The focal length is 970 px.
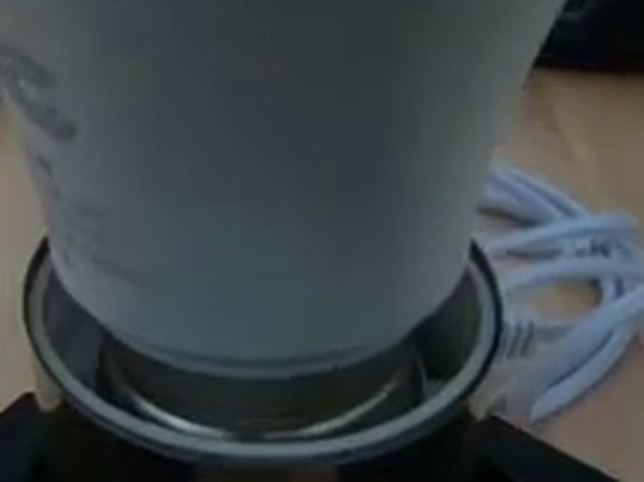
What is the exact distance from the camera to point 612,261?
0.302 metres

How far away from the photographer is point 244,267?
0.065m

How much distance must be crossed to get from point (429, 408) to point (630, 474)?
0.575 feet

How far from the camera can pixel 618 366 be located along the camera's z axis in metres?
0.275

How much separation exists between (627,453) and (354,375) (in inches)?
7.34

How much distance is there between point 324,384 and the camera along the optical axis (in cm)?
7.4

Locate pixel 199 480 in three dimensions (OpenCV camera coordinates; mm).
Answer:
(-10, 18, 73)

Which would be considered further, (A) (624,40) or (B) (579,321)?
(A) (624,40)

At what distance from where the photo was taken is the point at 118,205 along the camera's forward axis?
63mm

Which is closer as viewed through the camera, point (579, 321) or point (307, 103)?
point (307, 103)

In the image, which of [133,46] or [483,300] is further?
[483,300]

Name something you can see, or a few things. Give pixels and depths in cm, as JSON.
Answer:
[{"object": "metal collar", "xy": [262, 444], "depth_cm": 7.3}]

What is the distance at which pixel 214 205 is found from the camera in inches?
2.41

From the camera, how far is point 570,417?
0.254 metres

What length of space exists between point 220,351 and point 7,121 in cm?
33.7

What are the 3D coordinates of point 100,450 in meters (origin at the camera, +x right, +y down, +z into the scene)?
(-0.018, 0.017, 0.076)

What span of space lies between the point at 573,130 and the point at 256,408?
367 mm

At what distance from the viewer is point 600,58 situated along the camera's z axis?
19.09 inches
